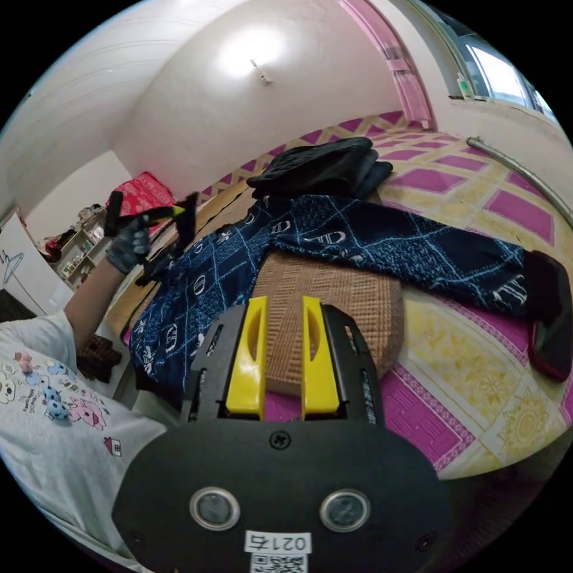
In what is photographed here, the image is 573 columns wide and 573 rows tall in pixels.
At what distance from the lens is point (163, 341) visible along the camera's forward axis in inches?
16.20

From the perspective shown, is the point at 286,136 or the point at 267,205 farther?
the point at 286,136

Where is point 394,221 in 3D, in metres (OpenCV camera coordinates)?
(0.212, -0.131, 0.317)

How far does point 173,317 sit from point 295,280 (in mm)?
384

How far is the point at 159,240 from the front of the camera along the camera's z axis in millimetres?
2372

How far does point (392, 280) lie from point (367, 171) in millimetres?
377

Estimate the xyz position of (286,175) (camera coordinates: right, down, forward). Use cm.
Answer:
(-0.1, -33.8, 50.7)

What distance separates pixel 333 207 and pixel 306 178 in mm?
149

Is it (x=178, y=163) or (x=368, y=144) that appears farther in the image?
(x=178, y=163)

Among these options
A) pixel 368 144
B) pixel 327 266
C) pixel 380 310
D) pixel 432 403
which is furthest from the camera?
pixel 368 144

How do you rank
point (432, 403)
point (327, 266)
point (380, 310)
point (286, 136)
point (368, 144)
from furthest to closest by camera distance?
point (286, 136) → point (368, 144) → point (327, 266) → point (380, 310) → point (432, 403)

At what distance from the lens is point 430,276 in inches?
8.08

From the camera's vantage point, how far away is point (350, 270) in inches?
11.58

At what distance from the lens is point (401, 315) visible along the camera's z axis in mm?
198

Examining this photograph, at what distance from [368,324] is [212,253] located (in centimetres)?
62.7

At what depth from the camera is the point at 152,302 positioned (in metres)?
0.65

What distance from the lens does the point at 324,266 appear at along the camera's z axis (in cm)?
33.7

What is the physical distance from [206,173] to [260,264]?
8.883ft

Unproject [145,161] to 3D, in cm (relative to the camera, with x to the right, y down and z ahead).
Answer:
(-237.6, -218.2, 216.2)

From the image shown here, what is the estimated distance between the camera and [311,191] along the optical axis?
1.478 feet

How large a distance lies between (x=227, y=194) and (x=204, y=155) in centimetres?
104.4

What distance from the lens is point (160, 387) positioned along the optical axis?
33.7 cm

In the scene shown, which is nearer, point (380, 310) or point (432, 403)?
point (432, 403)
